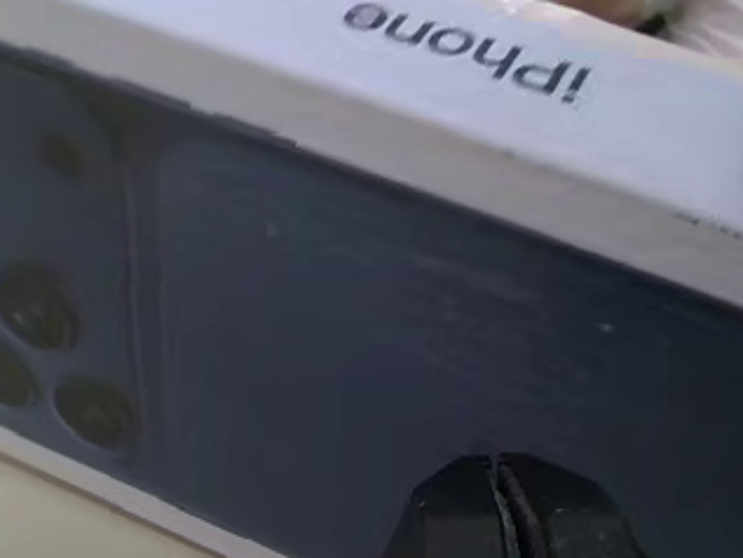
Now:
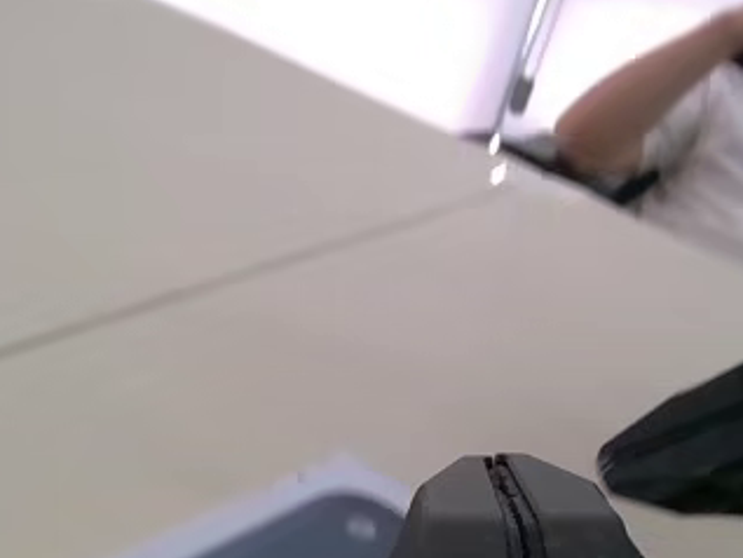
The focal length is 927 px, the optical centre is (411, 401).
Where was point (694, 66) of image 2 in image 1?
out of view
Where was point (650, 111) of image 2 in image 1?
out of view
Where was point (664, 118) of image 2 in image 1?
out of view
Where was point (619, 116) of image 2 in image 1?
out of view
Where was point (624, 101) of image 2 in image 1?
out of view
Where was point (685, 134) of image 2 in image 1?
out of view
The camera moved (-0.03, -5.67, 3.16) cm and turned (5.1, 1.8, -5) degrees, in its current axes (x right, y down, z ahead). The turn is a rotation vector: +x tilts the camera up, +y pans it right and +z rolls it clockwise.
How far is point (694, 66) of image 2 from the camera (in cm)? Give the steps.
Match in image 1: out of view, so can't triangulate
Depth by eye ≈ 95.6 cm
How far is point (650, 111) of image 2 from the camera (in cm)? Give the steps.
Match in image 1: out of view, so can't triangulate
Depth by eye ≈ 97.5 cm
